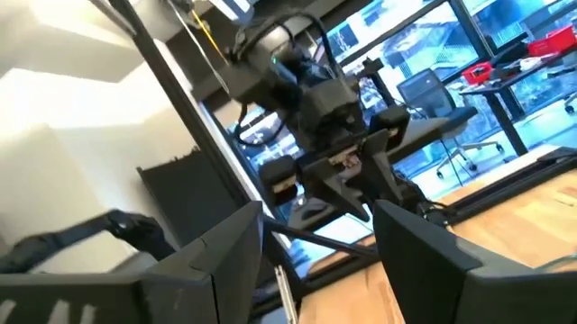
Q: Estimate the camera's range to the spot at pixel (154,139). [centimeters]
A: Approximately 374 centimeters
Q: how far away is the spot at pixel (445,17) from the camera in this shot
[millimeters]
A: Approximately 3400 millimeters
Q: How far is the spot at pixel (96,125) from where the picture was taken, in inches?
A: Approximately 124 inches
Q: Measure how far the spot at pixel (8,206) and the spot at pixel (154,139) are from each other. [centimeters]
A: Approximately 154 centimeters
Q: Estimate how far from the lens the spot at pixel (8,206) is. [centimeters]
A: Approximately 286 centimeters
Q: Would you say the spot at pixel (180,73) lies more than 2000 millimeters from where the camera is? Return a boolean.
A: True
